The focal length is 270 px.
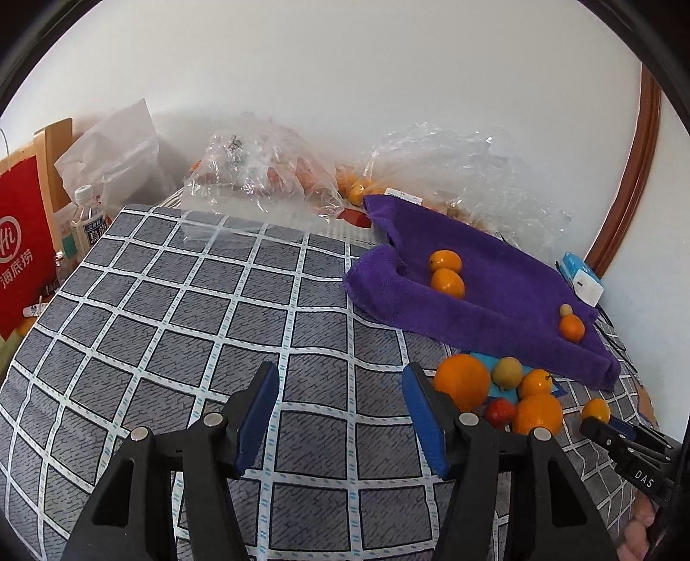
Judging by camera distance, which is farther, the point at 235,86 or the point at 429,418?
the point at 235,86

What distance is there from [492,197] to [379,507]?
1.578ft

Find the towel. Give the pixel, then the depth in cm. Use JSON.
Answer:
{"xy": [496, 281], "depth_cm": 30.5}

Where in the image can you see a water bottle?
[89, 222]

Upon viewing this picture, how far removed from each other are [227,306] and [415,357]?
140 millimetres

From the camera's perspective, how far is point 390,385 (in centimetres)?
16.1

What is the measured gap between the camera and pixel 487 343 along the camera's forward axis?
196mm

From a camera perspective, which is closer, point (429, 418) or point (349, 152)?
point (429, 418)

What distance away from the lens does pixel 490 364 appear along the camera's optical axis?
0.195 m

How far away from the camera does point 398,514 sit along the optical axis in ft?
0.323

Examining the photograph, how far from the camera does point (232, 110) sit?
1.192 ft

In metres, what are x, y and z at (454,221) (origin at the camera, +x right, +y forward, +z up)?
(0.162, 0.340, 0.111)

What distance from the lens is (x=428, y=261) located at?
0.287 metres

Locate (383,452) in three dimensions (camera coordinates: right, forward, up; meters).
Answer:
(0.023, 0.125, -0.082)

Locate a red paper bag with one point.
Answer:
(22, 246)

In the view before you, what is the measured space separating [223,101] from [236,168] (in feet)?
0.816

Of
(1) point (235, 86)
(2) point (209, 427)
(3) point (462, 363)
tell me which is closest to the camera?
(2) point (209, 427)

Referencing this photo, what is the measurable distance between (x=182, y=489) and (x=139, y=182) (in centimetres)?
44.5

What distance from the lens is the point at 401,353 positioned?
0.601 feet

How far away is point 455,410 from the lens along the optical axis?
79 millimetres
